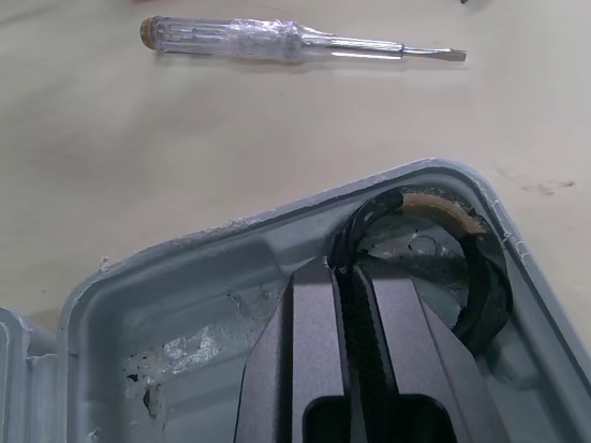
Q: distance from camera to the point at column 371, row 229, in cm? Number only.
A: 11.1
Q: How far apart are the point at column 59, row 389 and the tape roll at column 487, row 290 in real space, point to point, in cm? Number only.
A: 10.6
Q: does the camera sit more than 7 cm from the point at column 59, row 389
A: Yes
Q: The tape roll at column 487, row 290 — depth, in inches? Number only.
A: 3.7
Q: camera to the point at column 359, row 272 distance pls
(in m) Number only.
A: 0.084
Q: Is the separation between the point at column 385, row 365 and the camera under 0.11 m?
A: Yes
